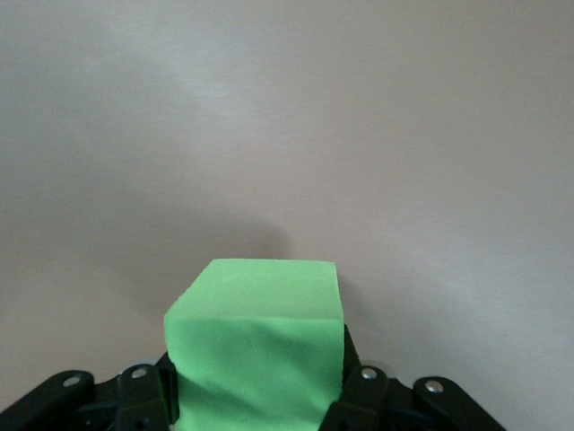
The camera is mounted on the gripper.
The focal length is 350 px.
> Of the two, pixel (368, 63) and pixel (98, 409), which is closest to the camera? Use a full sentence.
Pixel (368, 63) and pixel (98, 409) differ in depth, and the closer of them is pixel (98, 409).
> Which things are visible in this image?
A green block, black gripper fingers with screws, and a plain grey surface.
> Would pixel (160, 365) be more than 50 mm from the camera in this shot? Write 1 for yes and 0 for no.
1
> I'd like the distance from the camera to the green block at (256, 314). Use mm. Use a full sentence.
Along the camera's viewing axis, the green block at (256, 314) is 115 mm out.
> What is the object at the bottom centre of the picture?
A green block.
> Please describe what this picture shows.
A black robotic gripper holds a bright green block in front of a plain, pale grey surface.
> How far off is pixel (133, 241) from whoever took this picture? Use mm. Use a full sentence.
Relative to the camera, pixel (133, 241) sits at a depth of 209 mm.
